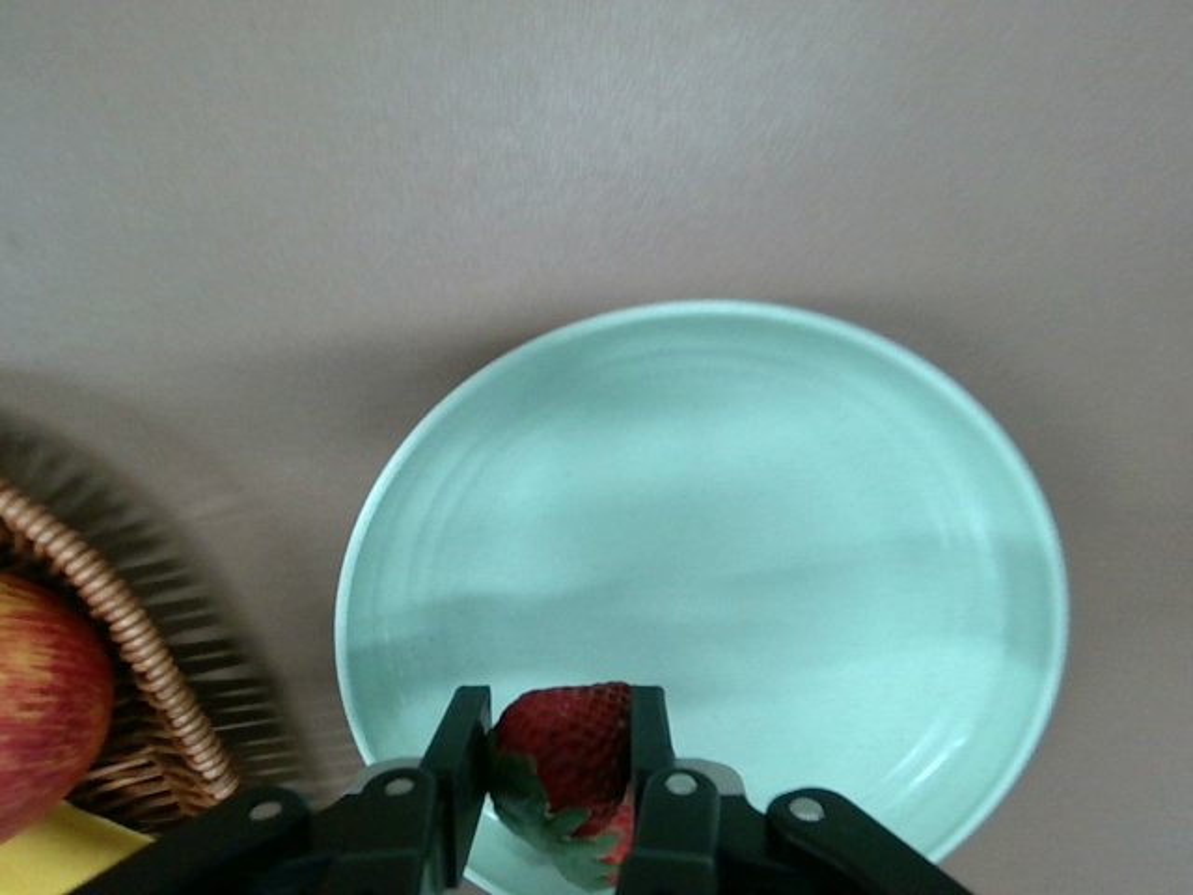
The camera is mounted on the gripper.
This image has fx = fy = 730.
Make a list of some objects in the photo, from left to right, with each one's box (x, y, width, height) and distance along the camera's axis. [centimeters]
1. red apple: [0, 574, 114, 269]; 18.1 cm
2. brown wicker basket: [0, 479, 239, 354]; 22.6 cm
3. light teal plate: [336, 300, 730, 558]; 20.8 cm

